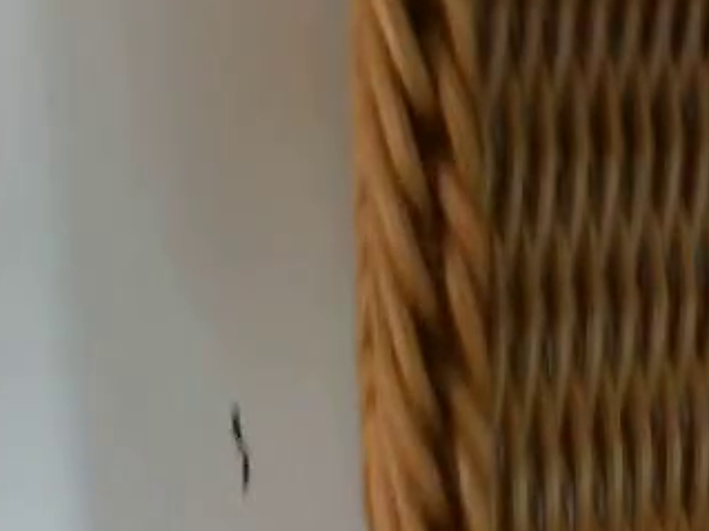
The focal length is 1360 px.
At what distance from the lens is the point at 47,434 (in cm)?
21.3

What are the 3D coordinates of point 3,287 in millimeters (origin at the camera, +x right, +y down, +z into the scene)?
(-53, 3, 208)

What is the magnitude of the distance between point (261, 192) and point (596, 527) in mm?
80

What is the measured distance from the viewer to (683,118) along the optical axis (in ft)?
0.745

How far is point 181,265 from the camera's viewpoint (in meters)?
0.216

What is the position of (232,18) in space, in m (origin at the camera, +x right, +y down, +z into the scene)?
(-0.019, -0.038, 0.214)

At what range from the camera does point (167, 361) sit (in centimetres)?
21.6

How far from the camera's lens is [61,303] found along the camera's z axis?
0.211 metres

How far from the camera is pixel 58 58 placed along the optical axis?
208mm

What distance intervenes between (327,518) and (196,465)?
0.084 ft

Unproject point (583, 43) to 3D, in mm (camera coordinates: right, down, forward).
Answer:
(36, -35, 220)

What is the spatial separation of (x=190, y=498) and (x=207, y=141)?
0.057m

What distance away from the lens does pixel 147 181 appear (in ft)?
0.700

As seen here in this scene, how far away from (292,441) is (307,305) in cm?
2.3

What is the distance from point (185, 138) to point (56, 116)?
20 millimetres

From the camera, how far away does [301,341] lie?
222 millimetres

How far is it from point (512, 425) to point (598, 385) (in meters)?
0.017

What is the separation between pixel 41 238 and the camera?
8.23 inches
